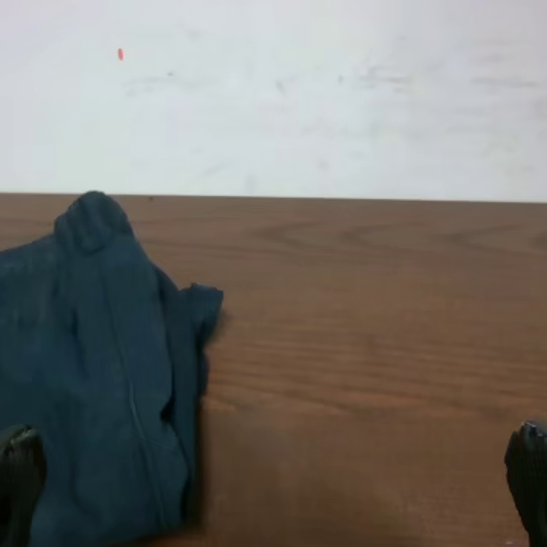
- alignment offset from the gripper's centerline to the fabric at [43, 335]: left 13.4cm, down 8.2cm
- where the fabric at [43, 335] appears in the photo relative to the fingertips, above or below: above
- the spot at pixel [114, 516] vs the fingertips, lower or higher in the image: lower
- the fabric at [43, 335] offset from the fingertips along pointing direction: 16.5cm
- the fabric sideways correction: left 13.4cm
